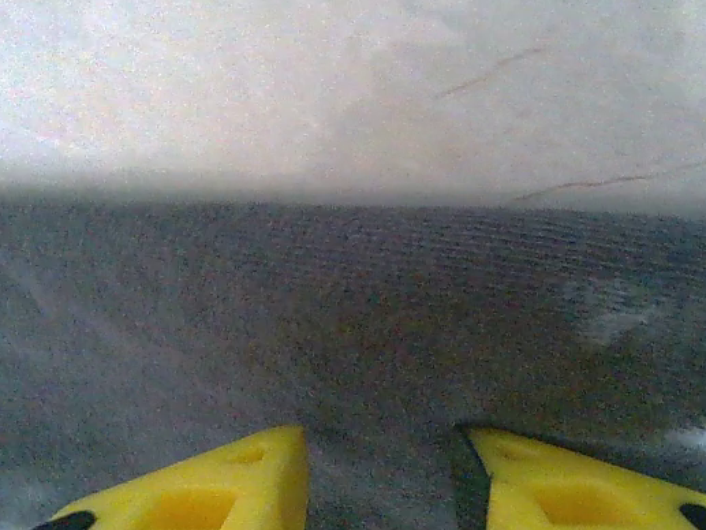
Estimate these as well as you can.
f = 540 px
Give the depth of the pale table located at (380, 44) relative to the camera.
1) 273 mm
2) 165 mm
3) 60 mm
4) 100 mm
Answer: 3
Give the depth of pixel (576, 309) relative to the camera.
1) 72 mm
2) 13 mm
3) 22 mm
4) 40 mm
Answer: 1
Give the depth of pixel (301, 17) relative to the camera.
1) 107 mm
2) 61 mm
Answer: 2
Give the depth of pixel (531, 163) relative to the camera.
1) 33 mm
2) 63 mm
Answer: 2
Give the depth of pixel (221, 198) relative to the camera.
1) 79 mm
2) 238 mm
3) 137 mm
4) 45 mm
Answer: 1
